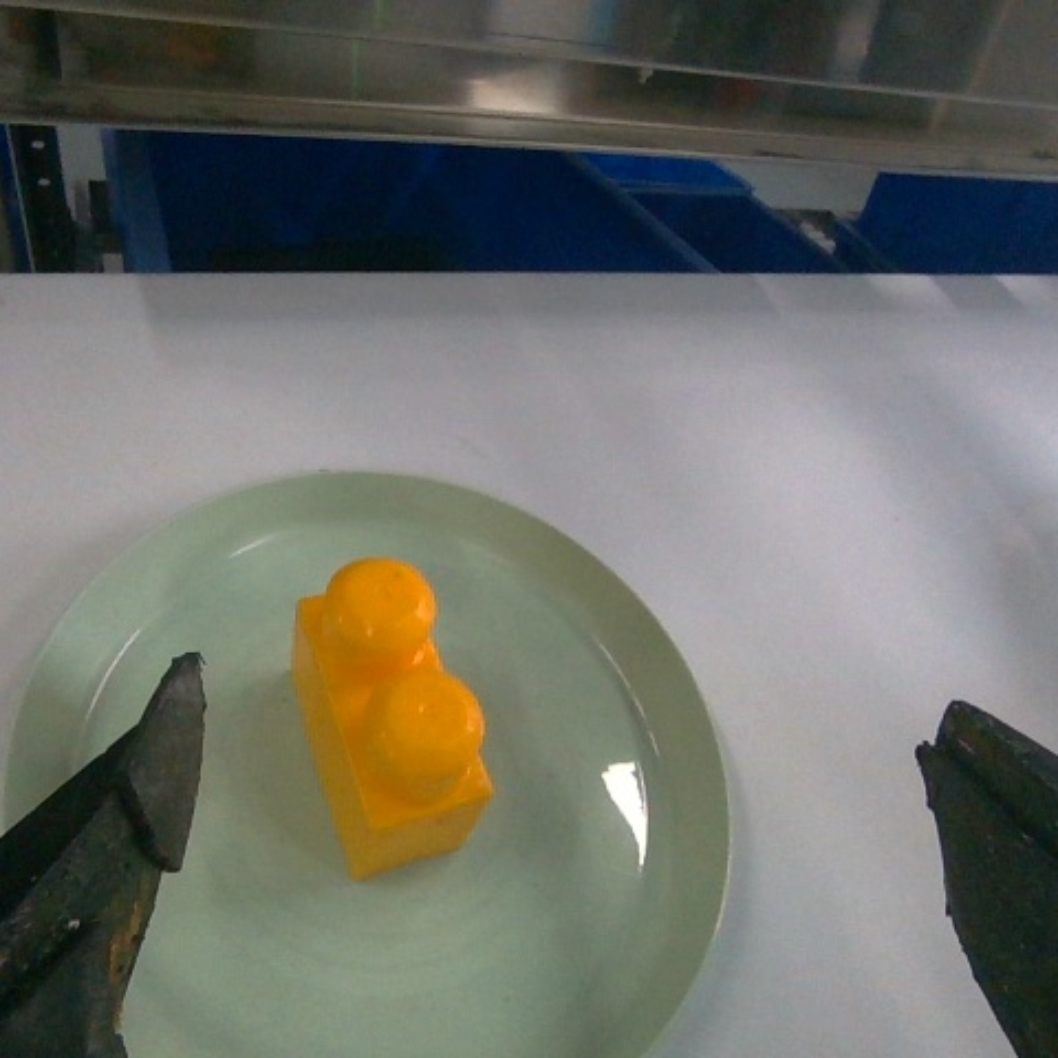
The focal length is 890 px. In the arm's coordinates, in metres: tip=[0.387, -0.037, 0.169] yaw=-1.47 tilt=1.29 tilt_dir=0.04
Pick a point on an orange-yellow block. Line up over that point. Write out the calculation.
Orange-yellow block: pixel (393, 721)
Where the gripper would land: (406, 1055)
Error right in the image ≈ -0.012 m
Error up in the image ≈ 0.049 m
Image right, in the arm's axes = (cos(yaw), sin(yaw)) = (cos(-1.47), sin(-1.47)) = (0.101, -0.995)
Image up, in the arm's axes = (-sin(yaw), cos(yaw)) = (0.995, 0.101)
Move = error right · image right + error up · image up = -0.012 · (0.101, -0.995) + 0.049 · (0.995, 0.101) = (0.048, 0.017) m
New position = tip + move = (0.387, -0.037) + (0.048, 0.017) = (0.435, -0.020) m
Distance to move = √(0.048² + 0.017²) = 0.051 m
Lined up to begin with (within 0.02 m)? 0.051 ≥ 0.02, so no
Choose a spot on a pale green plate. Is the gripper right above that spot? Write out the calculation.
Pale green plate: pixel (554, 937)
Where the gripper would land: (406, 1055)
Error right in the image ≈ 0.037 m
Error up in the image ≈ 0.027 m
Image right, in the arm's axes = (cos(yaw), sin(yaw)) = (cos(-1.47), sin(-1.47)) = (0.101, -0.995)
Image up, in the arm's axes = (-sin(yaw), cos(yaw)) = (0.995, 0.101)
Move = error right · image right + error up · image up = 0.037 · (0.101, -0.995) + 0.027 · (0.995, 0.101) = (0.031, -0.034) m
New position = tip + move = (0.387, -0.037) + (0.031, -0.034) = (0.418, -0.071) m
Distance to move = √(0.031² + (-0.034)²) = 0.046 m
Lined up (within 0.02 m)? 0.046 ≥ 0.02, so no
